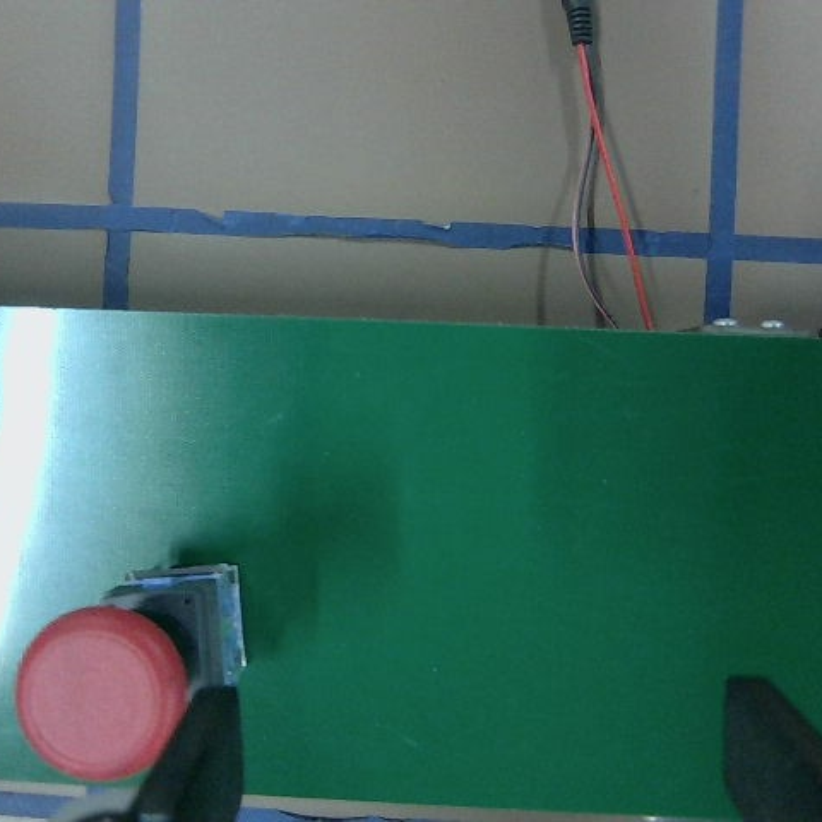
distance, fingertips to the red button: 0.099 m
